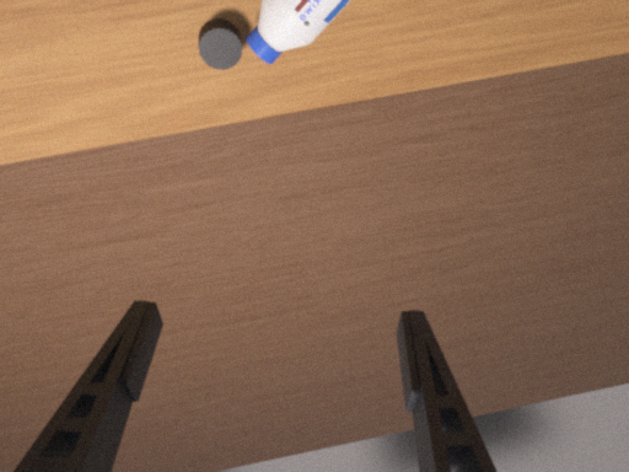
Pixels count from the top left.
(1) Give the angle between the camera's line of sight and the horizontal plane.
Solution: around 40°
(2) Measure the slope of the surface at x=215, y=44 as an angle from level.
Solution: around 0°
